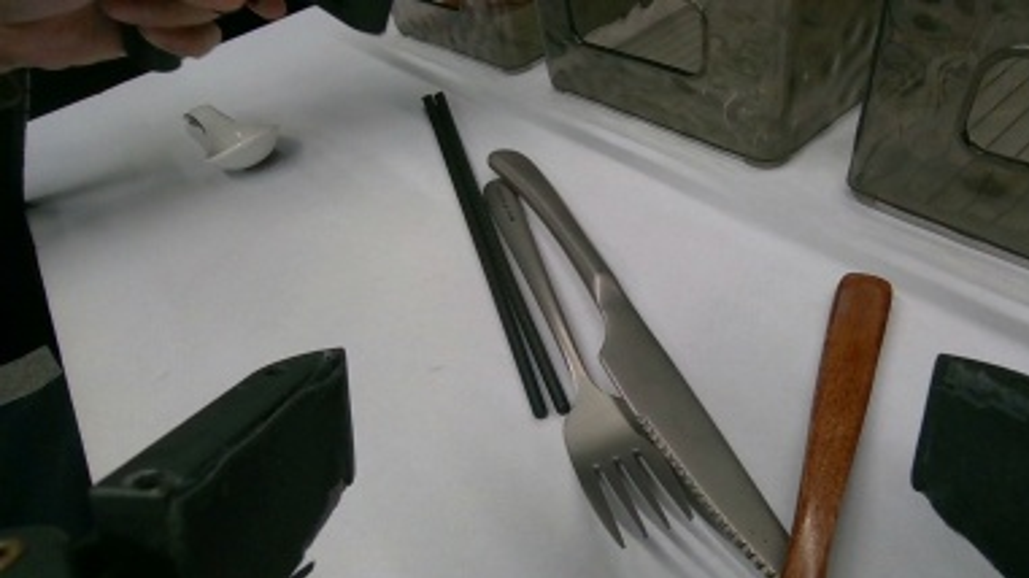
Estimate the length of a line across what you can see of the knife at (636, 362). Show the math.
Real size ≈ 1.7 cm
Edge pixels: (614, 377), (659, 347)
Apparent size = sqrt((659 - 614)^2 + (377 - 347)^2) = 54 px
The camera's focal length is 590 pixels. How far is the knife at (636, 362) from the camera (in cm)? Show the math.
Distance from the camera = focal length * real size / apparent size = 590 * 1.7 / 54 = 18.6 cm
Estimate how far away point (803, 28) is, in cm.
20.6
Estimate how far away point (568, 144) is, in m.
0.282
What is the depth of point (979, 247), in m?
0.190
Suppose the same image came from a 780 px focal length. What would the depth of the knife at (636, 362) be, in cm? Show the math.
Distance from the camera = focal length * real size / apparent size = 780 * 1.7 / 54 = 24.6 cm
